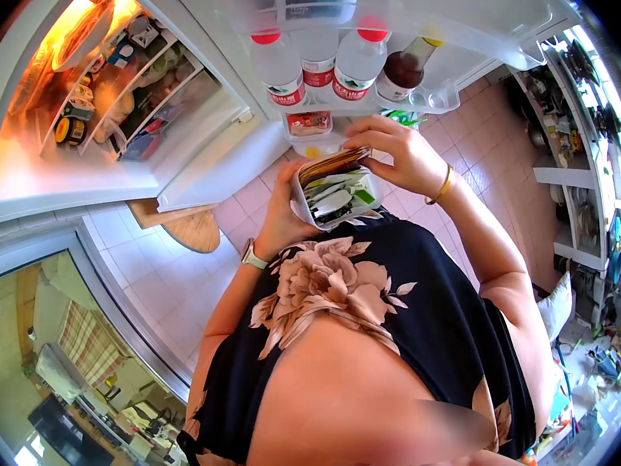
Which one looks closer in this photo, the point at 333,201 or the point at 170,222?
the point at 333,201

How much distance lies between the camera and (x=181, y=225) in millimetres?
1057

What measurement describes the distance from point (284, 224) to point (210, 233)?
1039 millimetres

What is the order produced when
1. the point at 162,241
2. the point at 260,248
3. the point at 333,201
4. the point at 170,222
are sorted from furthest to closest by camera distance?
the point at 170,222 > the point at 162,241 > the point at 260,248 > the point at 333,201

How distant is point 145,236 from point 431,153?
970 mm

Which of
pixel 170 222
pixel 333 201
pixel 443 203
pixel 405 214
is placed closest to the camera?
pixel 443 203

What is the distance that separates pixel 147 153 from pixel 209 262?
62.4 cm

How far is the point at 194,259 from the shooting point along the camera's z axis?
3.279 ft

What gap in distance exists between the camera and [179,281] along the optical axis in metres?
0.833

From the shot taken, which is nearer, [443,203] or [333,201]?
[443,203]

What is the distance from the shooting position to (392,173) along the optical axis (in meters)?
0.293

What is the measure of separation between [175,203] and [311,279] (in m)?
0.835

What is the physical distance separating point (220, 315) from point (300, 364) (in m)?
0.242

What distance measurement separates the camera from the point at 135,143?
564 mm

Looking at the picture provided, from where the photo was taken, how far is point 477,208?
27.5 centimetres

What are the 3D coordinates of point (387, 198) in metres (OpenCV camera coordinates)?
(0.482, -0.222, 1.438)

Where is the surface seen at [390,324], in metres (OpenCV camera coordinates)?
(0.076, 0.085, 0.203)

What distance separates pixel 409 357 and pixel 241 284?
299 mm

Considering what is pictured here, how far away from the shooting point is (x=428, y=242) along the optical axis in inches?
10.58

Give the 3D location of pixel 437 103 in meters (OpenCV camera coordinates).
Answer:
(0.266, -0.273, 0.392)

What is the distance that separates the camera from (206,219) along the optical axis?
131.2cm

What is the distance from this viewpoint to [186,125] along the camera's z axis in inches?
26.96
